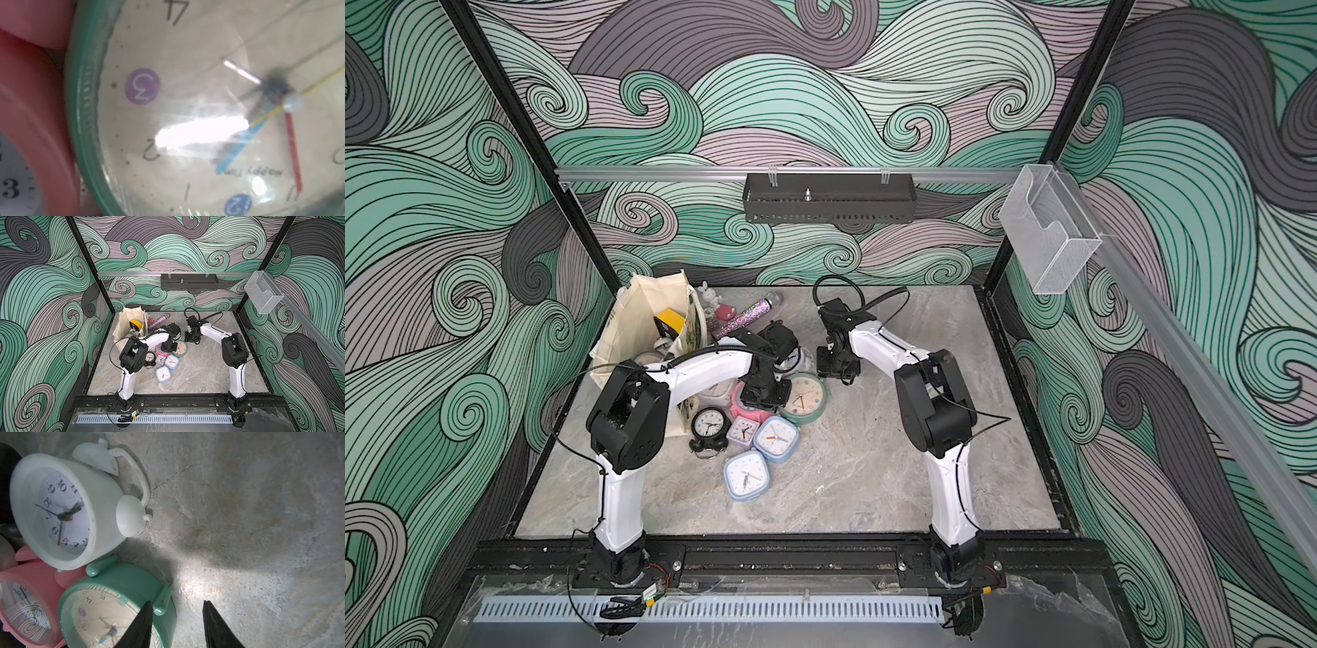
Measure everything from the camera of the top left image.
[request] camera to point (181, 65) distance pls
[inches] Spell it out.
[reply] three inches
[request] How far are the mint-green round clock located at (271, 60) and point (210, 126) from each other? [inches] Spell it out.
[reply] one inch
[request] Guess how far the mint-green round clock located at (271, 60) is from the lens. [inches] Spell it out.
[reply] three inches
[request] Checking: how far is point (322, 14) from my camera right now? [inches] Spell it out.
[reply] three inches
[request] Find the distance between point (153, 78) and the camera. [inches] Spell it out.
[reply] three inches
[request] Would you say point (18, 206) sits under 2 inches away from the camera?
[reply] no
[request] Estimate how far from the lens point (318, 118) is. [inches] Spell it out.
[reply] four inches
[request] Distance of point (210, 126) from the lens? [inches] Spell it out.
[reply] three inches
